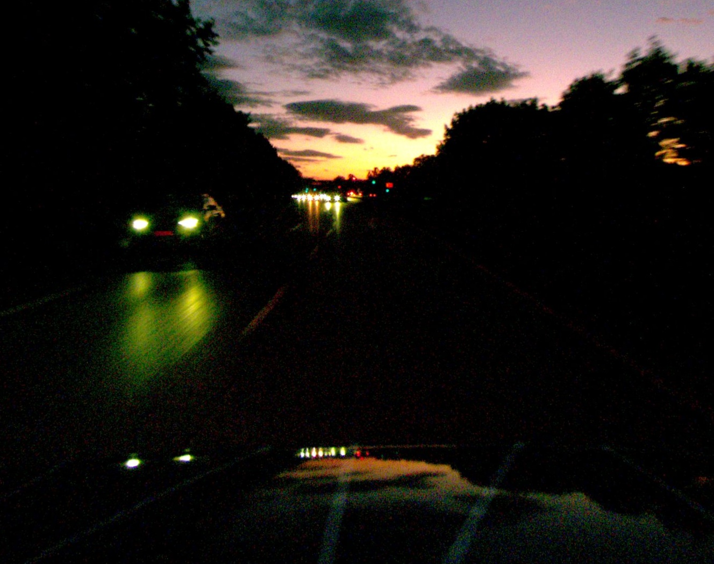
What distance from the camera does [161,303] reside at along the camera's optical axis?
305 inches

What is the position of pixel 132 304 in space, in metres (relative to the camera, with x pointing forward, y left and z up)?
(7.80, 3.53, -0.32)

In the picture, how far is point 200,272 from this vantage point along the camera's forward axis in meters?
10.7

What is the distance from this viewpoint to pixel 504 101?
5729cm

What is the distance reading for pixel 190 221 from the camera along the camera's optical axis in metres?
13.2

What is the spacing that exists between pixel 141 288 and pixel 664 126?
30776mm

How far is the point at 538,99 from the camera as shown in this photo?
49797mm

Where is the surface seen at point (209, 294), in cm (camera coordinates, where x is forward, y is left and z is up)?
(841, 251, -19)

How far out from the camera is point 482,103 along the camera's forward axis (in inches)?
2350

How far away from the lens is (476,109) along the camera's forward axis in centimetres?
5966

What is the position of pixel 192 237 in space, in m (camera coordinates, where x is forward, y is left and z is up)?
(13.08, 4.45, 1.21)

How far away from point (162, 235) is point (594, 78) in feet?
106

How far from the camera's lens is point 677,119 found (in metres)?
27.8

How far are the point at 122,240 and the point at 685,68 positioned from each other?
32938 millimetres

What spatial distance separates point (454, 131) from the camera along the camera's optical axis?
62.2 metres
